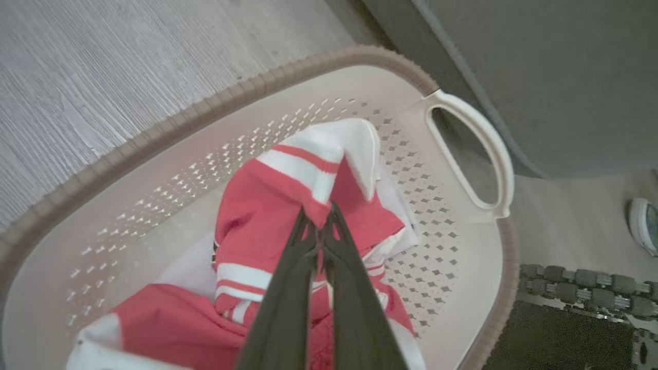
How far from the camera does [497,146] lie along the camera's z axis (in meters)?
0.173

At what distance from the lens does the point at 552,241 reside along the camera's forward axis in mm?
490

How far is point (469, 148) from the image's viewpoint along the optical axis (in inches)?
14.25

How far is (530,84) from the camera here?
0.224 meters

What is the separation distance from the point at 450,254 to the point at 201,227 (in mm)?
234

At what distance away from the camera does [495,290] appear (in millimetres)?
199

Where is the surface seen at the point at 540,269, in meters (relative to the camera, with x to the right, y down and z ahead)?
(0.301, 0.131, 0.342)

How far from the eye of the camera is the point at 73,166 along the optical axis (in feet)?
0.747

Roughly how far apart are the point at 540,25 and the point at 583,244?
0.596 metres

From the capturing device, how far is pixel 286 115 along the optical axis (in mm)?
169

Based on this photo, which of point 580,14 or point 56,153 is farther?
point 56,153

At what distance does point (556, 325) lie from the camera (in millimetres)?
309

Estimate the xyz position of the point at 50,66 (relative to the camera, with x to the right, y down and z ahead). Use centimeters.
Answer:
(-27.0, -10.7, 23.0)

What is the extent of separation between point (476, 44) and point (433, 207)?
0.162 meters

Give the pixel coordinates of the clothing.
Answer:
(256,205)

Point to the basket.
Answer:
(169, 123)

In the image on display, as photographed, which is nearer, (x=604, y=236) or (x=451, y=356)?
(x=451, y=356)

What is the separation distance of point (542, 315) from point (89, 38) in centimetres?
64.1

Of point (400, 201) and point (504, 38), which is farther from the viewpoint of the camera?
point (400, 201)
